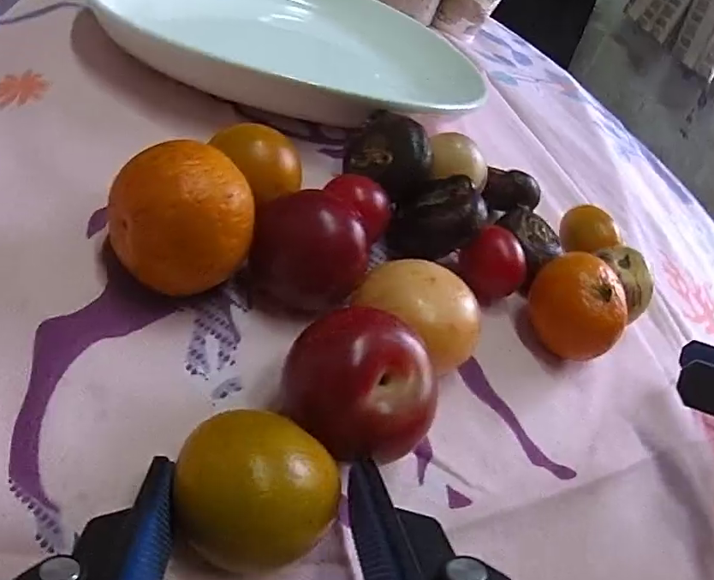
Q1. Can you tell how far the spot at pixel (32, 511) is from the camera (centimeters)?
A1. Around 10 cm.

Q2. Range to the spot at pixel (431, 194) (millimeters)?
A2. Around 207 mm.

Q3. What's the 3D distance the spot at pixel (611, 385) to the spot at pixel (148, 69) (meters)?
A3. Around 0.27 m.

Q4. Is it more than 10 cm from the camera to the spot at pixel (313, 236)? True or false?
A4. True.

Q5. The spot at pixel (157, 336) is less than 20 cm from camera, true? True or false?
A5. True.

